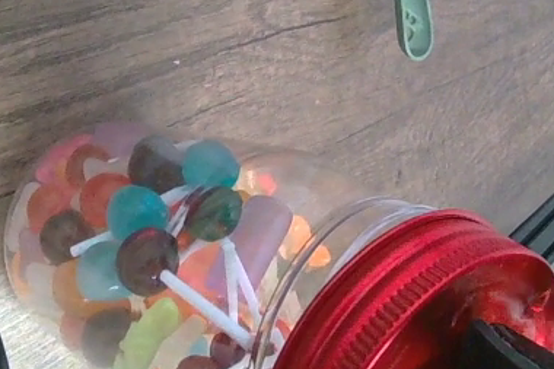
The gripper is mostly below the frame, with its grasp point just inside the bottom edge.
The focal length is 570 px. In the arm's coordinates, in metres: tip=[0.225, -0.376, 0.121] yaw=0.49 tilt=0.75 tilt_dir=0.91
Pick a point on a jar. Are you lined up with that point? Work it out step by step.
Jar: at (271, 309)
Where the gripper would land if it went straight down: (234, 359)
Error right in the picture ≈ 0.006 m
Error up in the picture ≈ 0.008 m
Picture right, in the arm's axes = (cos(yaw), sin(yaw)) = (cos(0.49), sin(0.49)) = (0.882, 0.471)
Picture up, in the arm's axes = (-sin(yaw), cos(yaw)) = (-0.471, 0.882)
Move = error right × picture right + error up × picture up = 0.006 × (0.882, 0.471) + 0.008 × (-0.471, 0.882) = (0.002, 0.010) m
Goal = tip + move = (0.225, -0.376) + (0.002, 0.010) = (0.227, -0.366) m
Distance to move = √(0.002² + 0.010²) = 0.010 m
Lined up (within 0.02 m)? 0.010 < 0.02, so yes
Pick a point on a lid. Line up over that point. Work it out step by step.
Lid: at (368, 358)
Where the gripper would land if it went straight down: (234, 359)
Error right in the picture ≈ 0.006 m
Error up in the picture ≈ 0.007 m
Picture right, in the arm's axes = (cos(yaw), sin(yaw)) = (cos(0.49), sin(0.49)) = (0.882, 0.471)
Picture up, in the arm's axes = (-sin(yaw), cos(yaw)) = (-0.471, 0.882)
Move = error right × picture right + error up × picture up = 0.006 × (0.882, 0.471) + 0.007 × (-0.471, 0.882) = (0.002, 0.009) m
Goal = tip + move = (0.225, -0.376) + (0.002, 0.009) = (0.227, -0.367) m
Distance to move = √(0.002² + 0.009²) = 0.009 m
Lined up to begin with (within 0.02 m)? 0.009 < 0.02, so yes
